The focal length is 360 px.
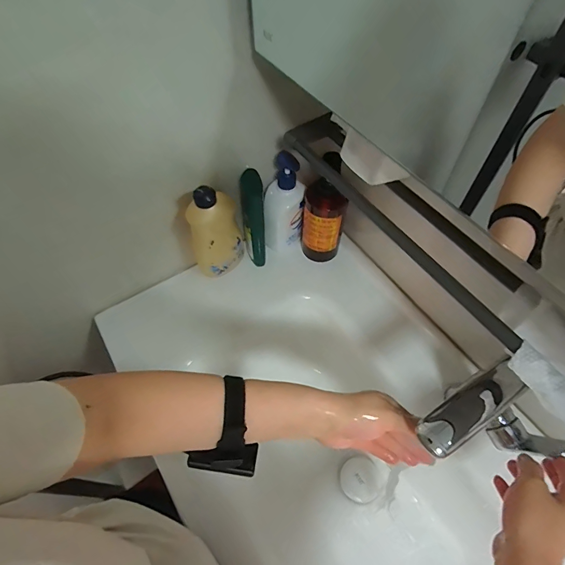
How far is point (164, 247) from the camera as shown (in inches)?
23.83

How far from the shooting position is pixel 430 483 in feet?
1.987

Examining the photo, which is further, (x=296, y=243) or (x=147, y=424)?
(x=296, y=243)

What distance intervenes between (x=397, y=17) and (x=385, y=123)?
239 millimetres

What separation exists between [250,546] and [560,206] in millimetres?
792

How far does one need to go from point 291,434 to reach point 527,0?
905mm

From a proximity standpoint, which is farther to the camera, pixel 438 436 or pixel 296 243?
pixel 296 243

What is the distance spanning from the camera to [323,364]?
0.624 m

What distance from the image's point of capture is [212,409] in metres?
0.332

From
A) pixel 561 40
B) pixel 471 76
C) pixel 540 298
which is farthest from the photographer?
pixel 471 76

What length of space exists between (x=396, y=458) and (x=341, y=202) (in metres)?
0.387

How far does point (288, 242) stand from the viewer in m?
0.685

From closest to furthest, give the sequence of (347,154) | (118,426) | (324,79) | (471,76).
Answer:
(118,426)
(347,154)
(324,79)
(471,76)

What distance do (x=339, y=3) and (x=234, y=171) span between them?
281 millimetres

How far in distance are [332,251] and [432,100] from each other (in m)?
0.444

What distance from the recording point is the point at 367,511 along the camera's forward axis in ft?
1.933

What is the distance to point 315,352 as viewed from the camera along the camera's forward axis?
626 millimetres

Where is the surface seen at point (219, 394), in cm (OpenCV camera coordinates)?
(-6.0, 10.5, 34.0)

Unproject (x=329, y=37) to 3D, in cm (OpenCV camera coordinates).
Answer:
(7.2, -37.2, 54.7)

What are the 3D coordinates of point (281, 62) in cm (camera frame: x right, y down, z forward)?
(-0.2, -32.1, 52.6)

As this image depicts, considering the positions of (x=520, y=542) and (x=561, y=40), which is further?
(x=561, y=40)

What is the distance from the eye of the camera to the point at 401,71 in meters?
0.697

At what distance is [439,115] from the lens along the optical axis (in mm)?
869
